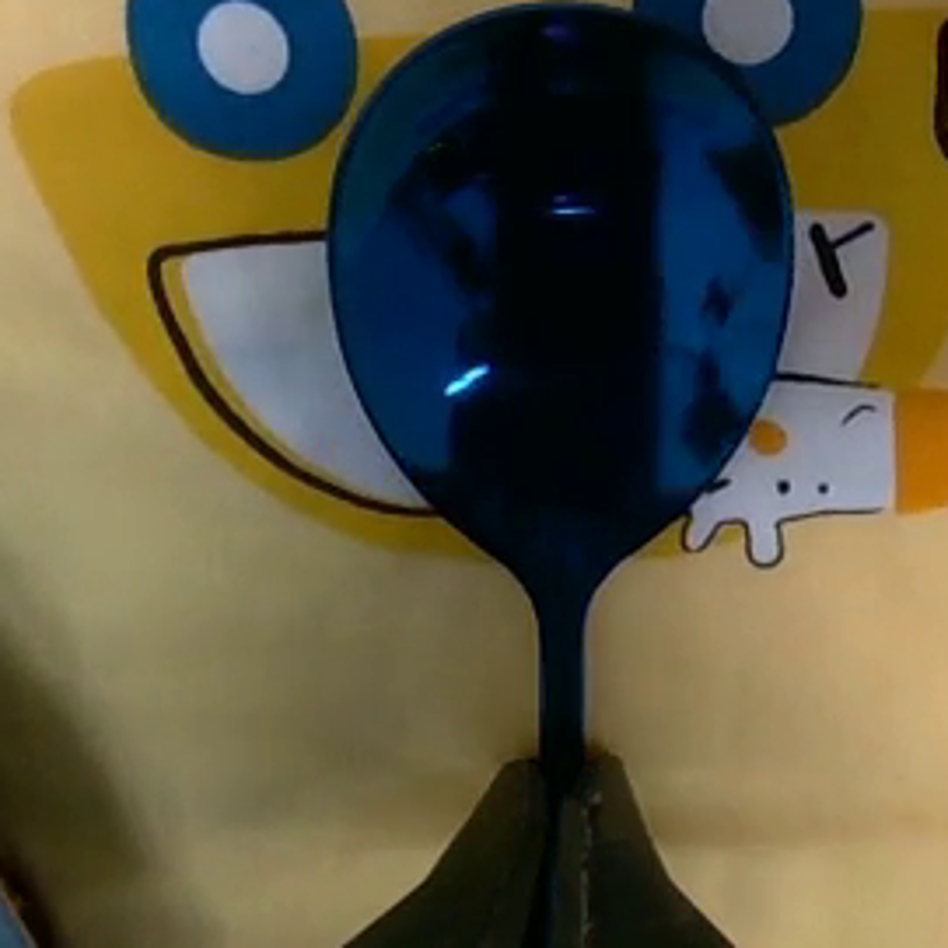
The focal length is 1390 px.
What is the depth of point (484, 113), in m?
0.108
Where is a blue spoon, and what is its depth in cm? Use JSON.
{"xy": [557, 204], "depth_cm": 11.1}
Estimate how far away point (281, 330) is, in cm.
13.0
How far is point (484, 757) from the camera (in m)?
0.146
